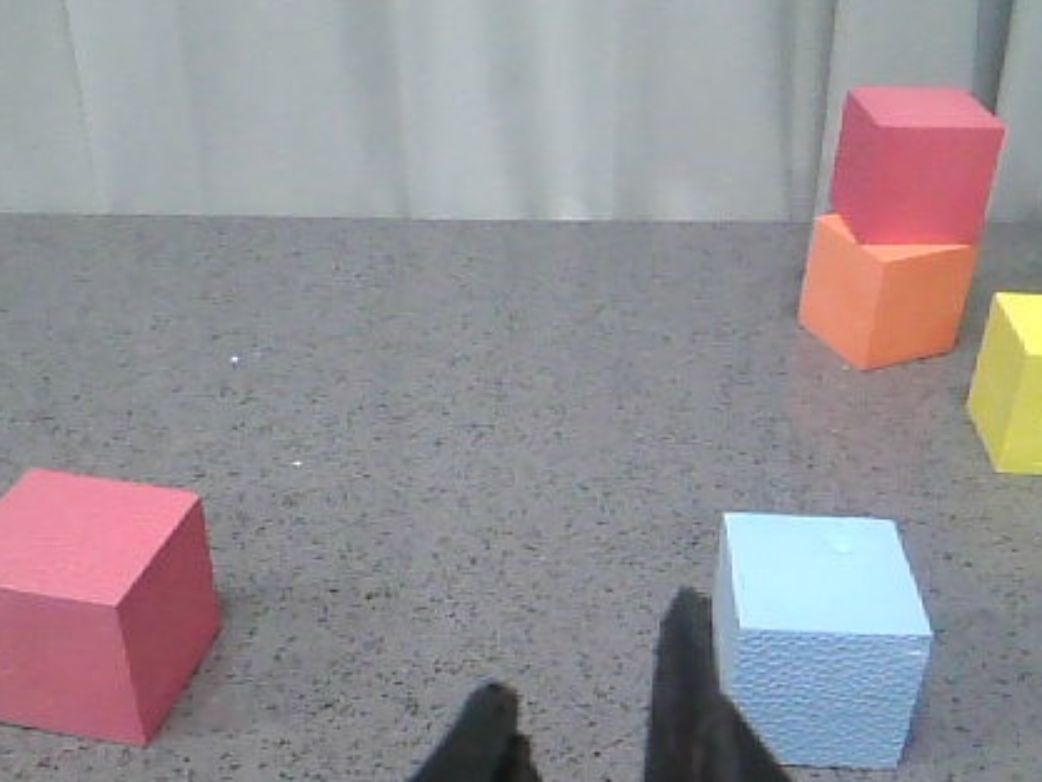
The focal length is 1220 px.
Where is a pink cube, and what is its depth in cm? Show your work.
Location: (76, 598)
Edges: (55, 730), (92, 478)
Apparent span = sqrt((92 - 55)**2 + (730 - 478)**2) = 255 px
True span ~ 8.3 cm
Distance from the camera = focal length * true span / apparent span = 1220 * 8.3 / 255 = 39.7 cm
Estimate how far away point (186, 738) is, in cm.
40.4
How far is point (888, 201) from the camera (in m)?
0.60
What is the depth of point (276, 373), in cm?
60.2
